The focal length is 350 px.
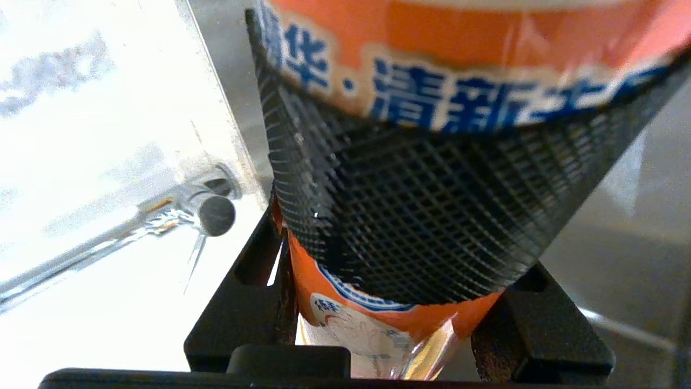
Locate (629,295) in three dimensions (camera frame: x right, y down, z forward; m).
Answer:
(0.296, 0.100, 0.365)

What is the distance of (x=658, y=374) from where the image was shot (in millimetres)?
364

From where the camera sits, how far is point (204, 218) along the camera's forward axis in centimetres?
35.5

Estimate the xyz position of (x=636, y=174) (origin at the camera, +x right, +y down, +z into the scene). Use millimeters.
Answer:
(257, -22, 308)

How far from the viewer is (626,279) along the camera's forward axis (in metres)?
0.357

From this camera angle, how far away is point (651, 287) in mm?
348

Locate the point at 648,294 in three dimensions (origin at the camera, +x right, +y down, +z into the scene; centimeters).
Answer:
(30.6, 9.6, 35.3)

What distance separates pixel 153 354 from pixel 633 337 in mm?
596

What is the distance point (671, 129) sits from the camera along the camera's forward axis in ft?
0.911

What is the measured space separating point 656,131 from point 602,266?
15.1 cm

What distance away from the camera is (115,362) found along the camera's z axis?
458mm

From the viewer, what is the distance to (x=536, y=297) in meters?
0.086

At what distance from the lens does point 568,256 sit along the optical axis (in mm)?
385

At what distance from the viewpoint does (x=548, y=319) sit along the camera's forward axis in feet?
0.268
